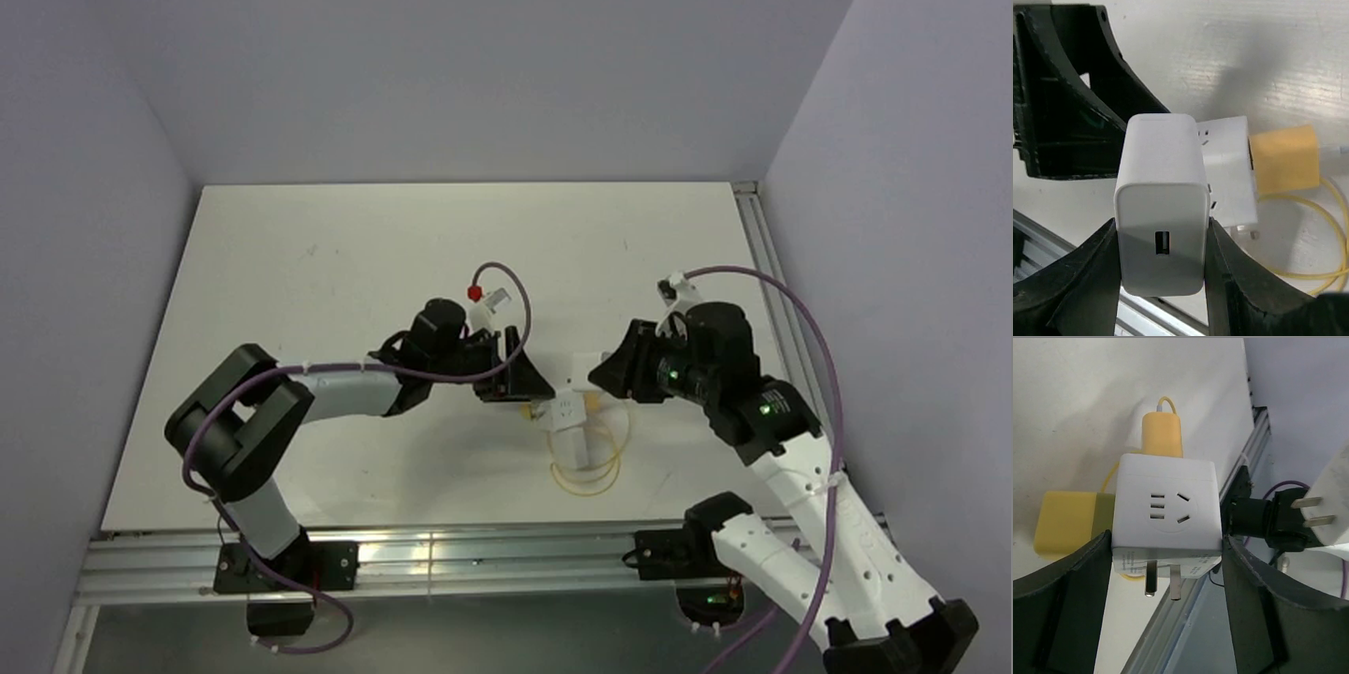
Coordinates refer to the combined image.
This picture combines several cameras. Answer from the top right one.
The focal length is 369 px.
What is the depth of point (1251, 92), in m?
0.330
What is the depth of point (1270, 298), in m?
0.073
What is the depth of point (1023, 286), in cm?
8.2
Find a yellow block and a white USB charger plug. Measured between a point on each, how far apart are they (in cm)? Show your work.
Yellow block: at (1285, 160), depth ~ 26.0 cm
White USB charger plug: at (1160, 192), depth ~ 11.7 cm
Gap across the image ~ 8.4 cm
Depth gap = 26.0 - 11.7 = 14.3 cm
Total distance = sqrt(gap across the image**2 + depth gap**2) = sqrt(8.4**2 + 14.3**2) = 16.6 cm
